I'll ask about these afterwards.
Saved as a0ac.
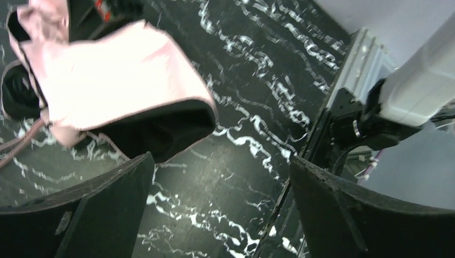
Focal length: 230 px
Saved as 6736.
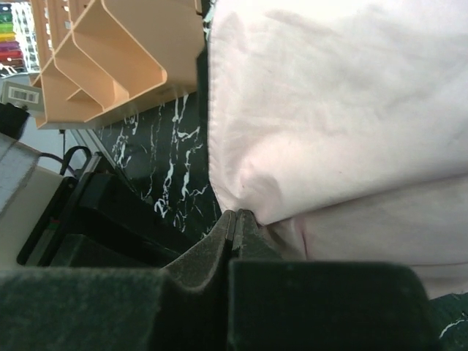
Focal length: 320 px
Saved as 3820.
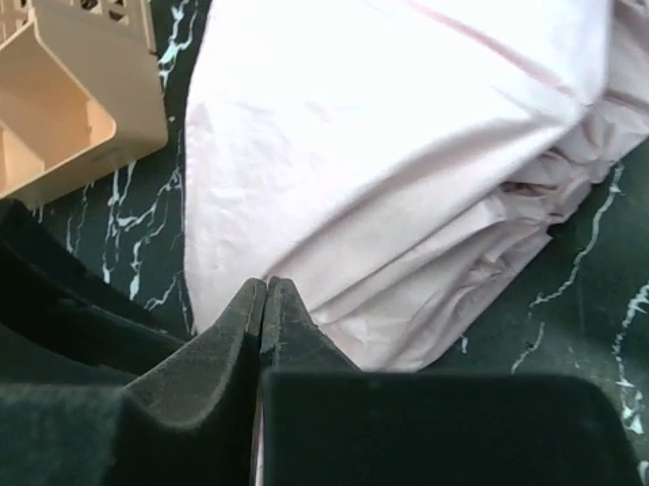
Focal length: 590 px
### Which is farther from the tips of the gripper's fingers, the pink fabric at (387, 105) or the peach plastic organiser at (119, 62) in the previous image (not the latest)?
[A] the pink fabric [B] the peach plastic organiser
B

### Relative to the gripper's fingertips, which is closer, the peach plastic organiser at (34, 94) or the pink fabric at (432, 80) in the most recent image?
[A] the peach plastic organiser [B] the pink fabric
B

